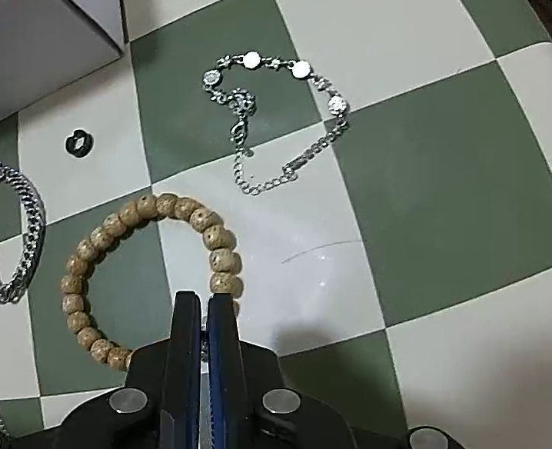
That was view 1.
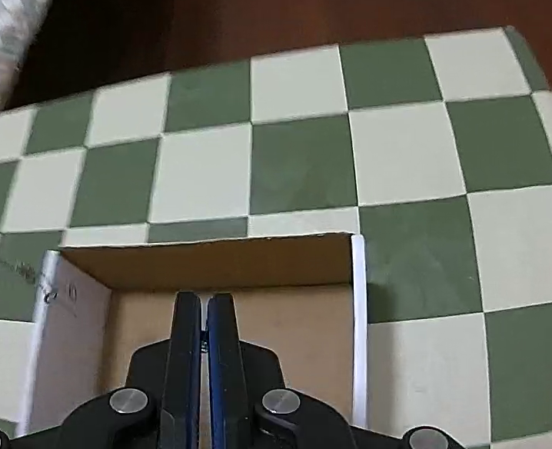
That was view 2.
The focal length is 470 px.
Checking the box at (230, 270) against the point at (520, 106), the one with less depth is the box at (230, 270).
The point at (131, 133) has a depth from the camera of 379 mm.
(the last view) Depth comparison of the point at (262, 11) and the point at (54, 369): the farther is the point at (262, 11).
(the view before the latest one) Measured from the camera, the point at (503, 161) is 155 mm away.
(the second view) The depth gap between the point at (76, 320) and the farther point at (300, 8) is 763 mm.
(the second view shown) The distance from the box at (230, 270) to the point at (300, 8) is 928 mm.
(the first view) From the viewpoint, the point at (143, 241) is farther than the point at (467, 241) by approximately 33 mm.
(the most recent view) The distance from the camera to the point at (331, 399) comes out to 263 mm.
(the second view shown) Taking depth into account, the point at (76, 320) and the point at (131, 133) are 176 mm apart.
